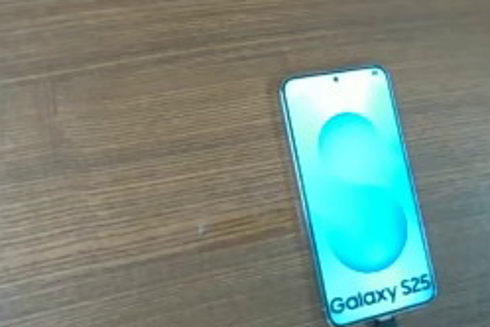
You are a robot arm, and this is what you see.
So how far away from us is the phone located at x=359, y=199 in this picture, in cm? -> I'd say 37.7 centimeters.
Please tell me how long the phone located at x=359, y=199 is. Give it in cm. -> I'd guess 14.5 centimeters.
